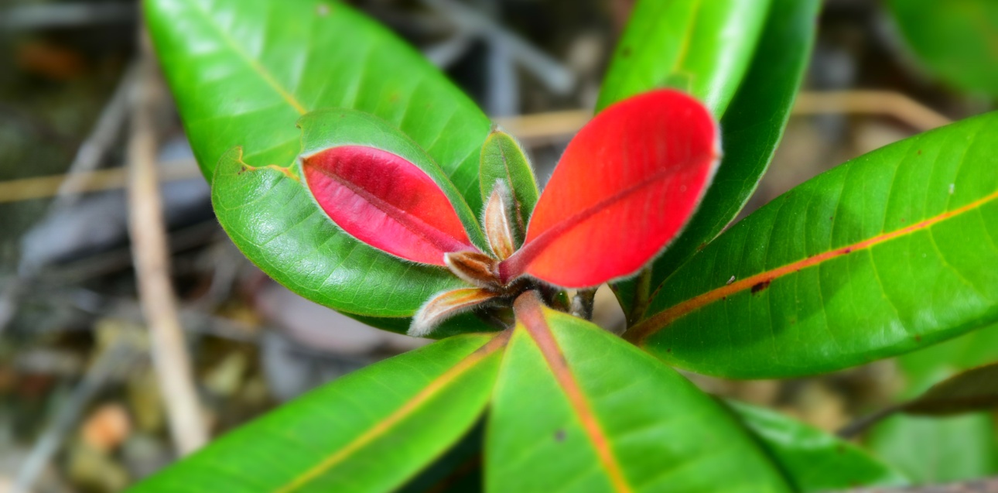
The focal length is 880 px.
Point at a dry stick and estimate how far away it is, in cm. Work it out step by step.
Location: (158, 272)
Edge pixels: (140, 63), (185, 452)
Apparent size = sqrt((185 - 140)**2 + (452 - 63)**2) = 392 px
True size ~ 13.8 cm
Distance from the camera = focal length * true size / apparent size = 880 * 13.8 / 392 = 31.0 cm
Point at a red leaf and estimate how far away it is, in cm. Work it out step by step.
Location: (620, 192)
Edge pixels: (508, 279), (702, 106)
Apparent size = sqrt((702 - 508)**2 + (279 - 106)**2) = 260 px
True size ~ 4.6 cm
Distance from the camera = focal length * true size / apparent size = 880 * 4.6 / 260 = 15.6 cm
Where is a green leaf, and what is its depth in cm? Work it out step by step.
Location: (510, 174)
Edge pixels: (492, 131), (522, 241)
Apparent size = sqrt((522 - 492)**2 + (241 - 131)**2) = 114 px
True size ~ 2.5 cm
Distance from the camera = focal length * true size / apparent size = 880 * 2.5 / 114 = 19.3 cm
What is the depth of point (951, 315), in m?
0.169
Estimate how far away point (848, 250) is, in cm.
18.3
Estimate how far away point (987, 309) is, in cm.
16.6
